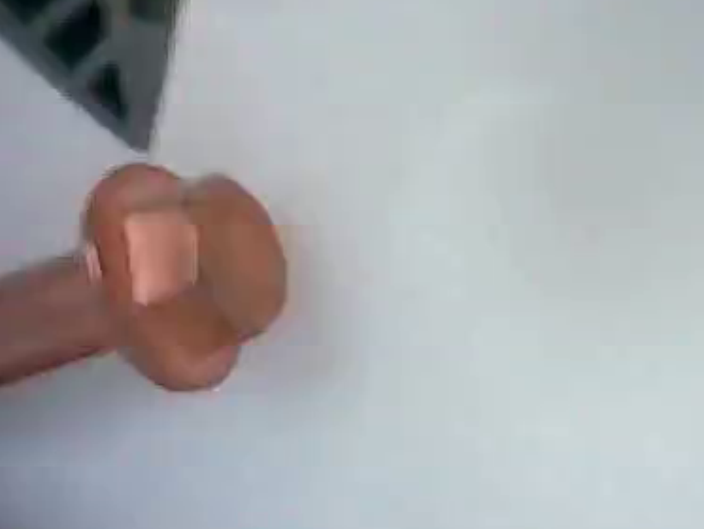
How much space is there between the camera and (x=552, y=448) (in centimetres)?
15.2

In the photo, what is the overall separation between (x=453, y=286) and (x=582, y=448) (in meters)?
0.038

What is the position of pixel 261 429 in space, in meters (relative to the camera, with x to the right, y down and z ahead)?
(-0.016, 0.029, 0.150)

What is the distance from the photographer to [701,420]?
0.503ft

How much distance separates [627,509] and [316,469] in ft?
0.186

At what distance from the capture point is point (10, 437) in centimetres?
15.3

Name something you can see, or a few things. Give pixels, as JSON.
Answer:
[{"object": "bolt", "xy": [112, 303]}]

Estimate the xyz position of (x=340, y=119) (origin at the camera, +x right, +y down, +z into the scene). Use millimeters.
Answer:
(-2, -28, 168)

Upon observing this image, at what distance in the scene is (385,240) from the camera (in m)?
0.159

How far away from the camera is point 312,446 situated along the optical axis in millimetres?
149

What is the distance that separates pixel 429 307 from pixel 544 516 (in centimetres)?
4.3

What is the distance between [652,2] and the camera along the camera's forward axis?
0.572ft

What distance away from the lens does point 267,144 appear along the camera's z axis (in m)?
0.167

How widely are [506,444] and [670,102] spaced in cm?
7.7

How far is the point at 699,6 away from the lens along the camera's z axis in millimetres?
174
